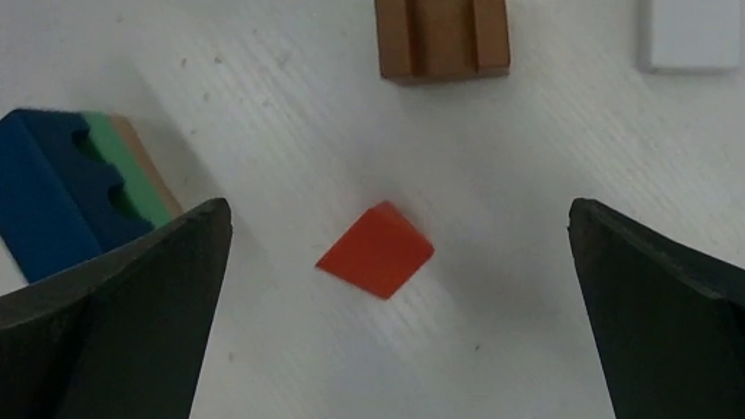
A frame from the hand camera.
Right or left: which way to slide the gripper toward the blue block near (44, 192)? left
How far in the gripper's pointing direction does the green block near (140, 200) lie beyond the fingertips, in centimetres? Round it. 3 centimetres in the pointing direction.
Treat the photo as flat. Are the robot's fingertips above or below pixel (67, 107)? The robot's fingertips appear below pixel (67, 107) in the photo.
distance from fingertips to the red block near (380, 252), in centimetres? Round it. 7 centimetres, roughly.
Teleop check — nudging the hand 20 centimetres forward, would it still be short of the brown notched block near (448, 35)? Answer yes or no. No.
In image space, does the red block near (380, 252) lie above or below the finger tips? The red block near (380, 252) appears below the finger tips in the photo.
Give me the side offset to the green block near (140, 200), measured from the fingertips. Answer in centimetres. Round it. 10 centimetres left to line up with the green block near (140, 200).
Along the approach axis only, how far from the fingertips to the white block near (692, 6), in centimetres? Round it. Something like 8 centimetres.
